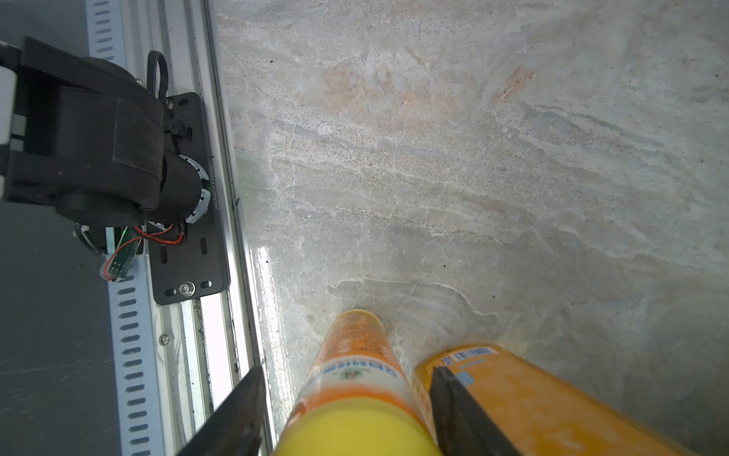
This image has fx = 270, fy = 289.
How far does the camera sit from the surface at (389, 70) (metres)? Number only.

0.296

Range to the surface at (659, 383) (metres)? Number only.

0.263

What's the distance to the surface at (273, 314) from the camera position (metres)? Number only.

0.262

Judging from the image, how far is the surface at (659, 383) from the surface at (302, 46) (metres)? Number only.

0.475

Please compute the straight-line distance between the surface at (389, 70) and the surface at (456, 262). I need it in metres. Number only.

0.205

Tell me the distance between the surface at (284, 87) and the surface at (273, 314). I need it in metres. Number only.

0.225

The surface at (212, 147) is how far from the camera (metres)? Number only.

0.278

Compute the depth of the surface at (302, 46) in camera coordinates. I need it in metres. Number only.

0.297

